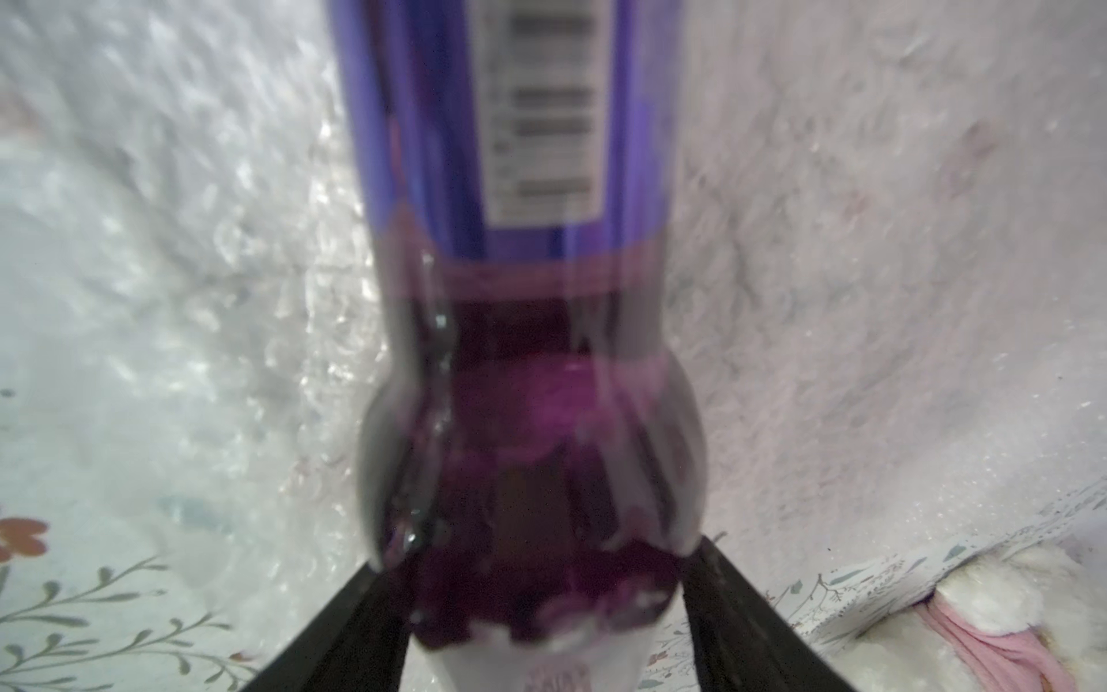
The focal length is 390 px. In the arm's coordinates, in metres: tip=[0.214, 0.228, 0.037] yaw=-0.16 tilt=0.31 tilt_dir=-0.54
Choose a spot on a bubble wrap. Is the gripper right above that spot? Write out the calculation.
Bubble wrap: pixel (885, 318)
Where the gripper would land: (527, 472)
Offset right in the picture ~ 0.111 m
Offset up in the picture ~ 0.036 m
Picture right, in the arm's axes = (cos(yaw), sin(yaw)) = (cos(-0.16), sin(-0.16)) = (0.987, -0.159)
Picture up, in the arm's axes = (-sin(yaw), cos(yaw)) = (0.159, 0.987)
Move = offset right * picture right + offset up * picture up = 0.111 * (0.987, -0.159) + 0.036 * (0.159, 0.987) = (0.115, 0.018) m
New position = tip + move = (0.214, 0.228) + (0.115, 0.018) = (0.329, 0.246) m
Distance to move = sqrt(0.115**2 + 0.018**2) = 0.116 m
Lined up (within 0.02 m)? 0.116 >= 0.02, so no
